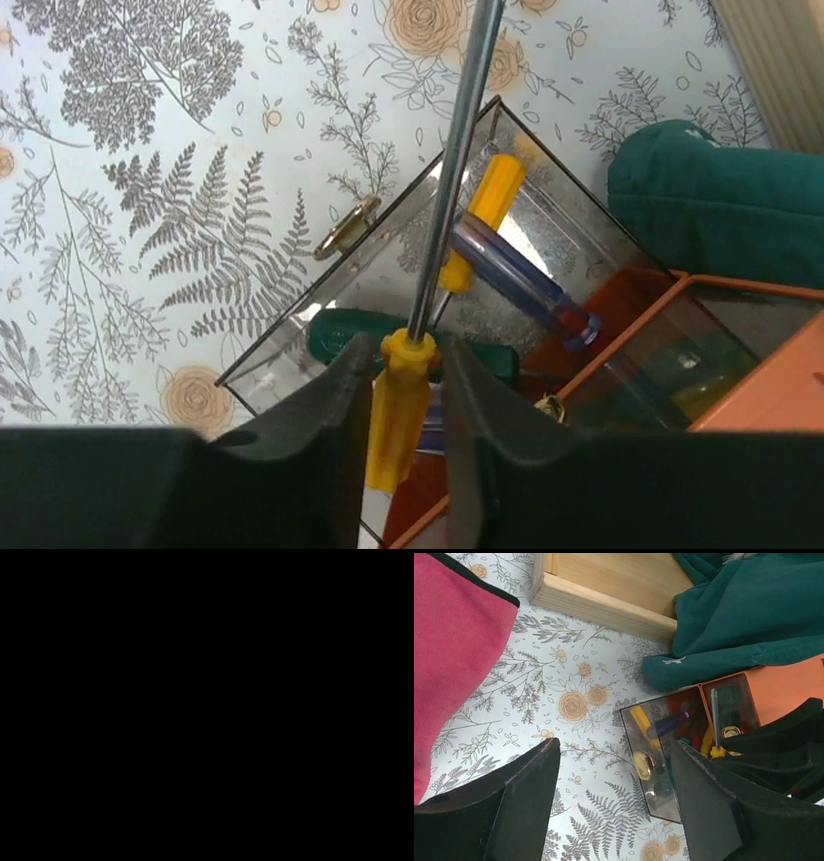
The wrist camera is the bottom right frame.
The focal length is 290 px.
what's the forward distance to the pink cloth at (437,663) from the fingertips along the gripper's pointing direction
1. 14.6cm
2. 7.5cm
1
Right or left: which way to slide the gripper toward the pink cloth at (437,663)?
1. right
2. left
2
